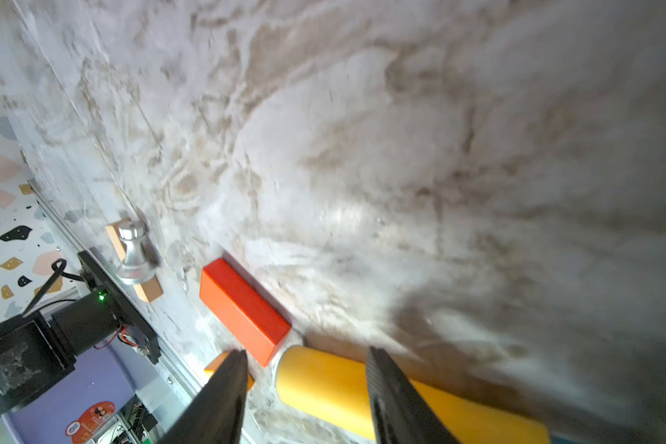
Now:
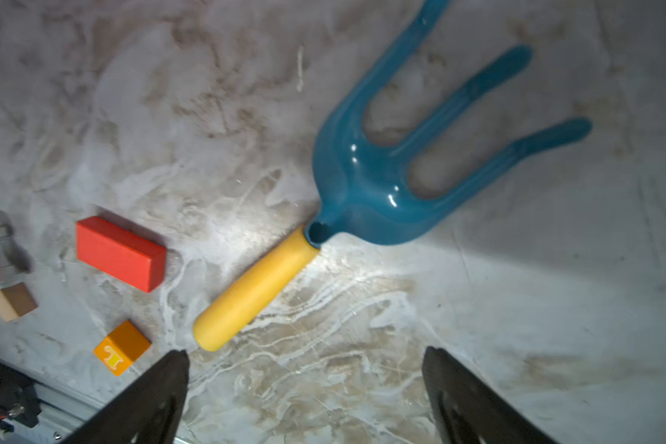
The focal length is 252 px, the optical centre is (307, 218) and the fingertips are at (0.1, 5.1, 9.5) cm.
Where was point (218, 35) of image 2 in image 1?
[492, 95]
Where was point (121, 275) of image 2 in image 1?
[242, 340]
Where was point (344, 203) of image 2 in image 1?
out of view
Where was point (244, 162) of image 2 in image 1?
[452, 303]
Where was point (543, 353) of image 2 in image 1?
out of view
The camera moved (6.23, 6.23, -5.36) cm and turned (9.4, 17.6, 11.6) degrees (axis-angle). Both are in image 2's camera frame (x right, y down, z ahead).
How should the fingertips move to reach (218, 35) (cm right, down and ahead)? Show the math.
Match in image 1: (492, 95)
Lens distortion: small
With the camera's turn undone = (492, 95) rotated by (-9.4, -17.6, -11.6) degrees = (367, 135)
Disparity in x = 367 - 218 = 149 px
Pixels from centre = 367 - 307 = 60 px
Depth = (focal length * move right - pixels from centre * move ahead) / disparity = (252 * 6.23 - 60 * (-5.36)) / 149 = (1569.96 - (-321.6)) / 149 = 1891.56 / 149 = 12.7 cm
Right of the camera: about -4.5 cm
Down from the camera: about -8.6 cm
Offset = (right, down, depth) - fingertips = (-4.5, -8.6, 12.7) - (0.1, 5.1, 9.5) = (-4.6, -13.7, 3.2) cm
Between the fingers? no
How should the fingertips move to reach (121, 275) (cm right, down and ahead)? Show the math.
Match in image 1: (242, 340)
Lens distortion: small
With the camera's turn undone = (242, 340) rotated by (-9.4, -17.6, -11.6) degrees = (175, 440)
Disparity in y = 440 - 275 = 165 px
Pixels from centre = 440 - 218 = 222 px
Depth = (focal length * move down - pixels from centre * move ahead) / disparity = (252 * 6.23 - 222 * (-5.36)) / 165 = (1569.96 - (-1189.92)) / 165 = 2759.88 / 165 = 16.7 cm
Right of the camera: about -12.4 cm
Down from the camera: about 3.5 cm
Offset = (right, down, depth) - fingertips = (-12.4, 3.5, 16.7) - (0.1, 5.1, 9.5) = (-12.5, -1.6, 7.2) cm
Between the fingers? no
